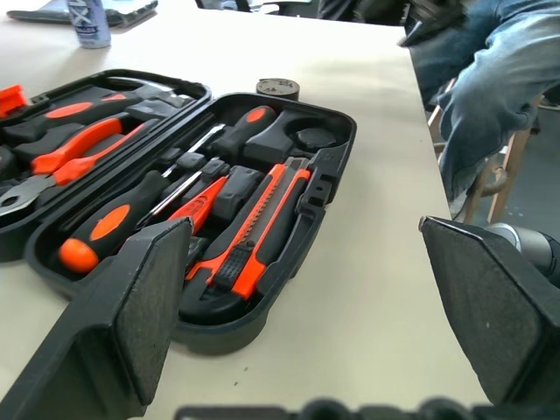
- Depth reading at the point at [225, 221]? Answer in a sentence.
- Along the camera's viewing axis, the point at [225, 221] is 22.2 centimetres out.
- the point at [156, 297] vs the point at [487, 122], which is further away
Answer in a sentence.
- Comparing the point at [156, 297] with the point at [487, 122], the object at greater depth is the point at [487, 122].
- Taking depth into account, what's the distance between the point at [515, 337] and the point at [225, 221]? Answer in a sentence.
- A string stretched from the point at [515, 337] to the point at [225, 221] would measure 17.8 centimetres.
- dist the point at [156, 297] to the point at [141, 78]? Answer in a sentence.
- From the point at [156, 297] to the point at [141, 78] it is 35.0 centimetres.
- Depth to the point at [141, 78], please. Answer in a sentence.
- The photo places the point at [141, 78] at a depth of 36.2 centimetres.
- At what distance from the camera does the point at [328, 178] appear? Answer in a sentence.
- The camera is separated from the point at [328, 178] by 23.9 centimetres.
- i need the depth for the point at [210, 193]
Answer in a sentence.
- Looking through the camera, the point at [210, 193] is about 23.2 centimetres away.
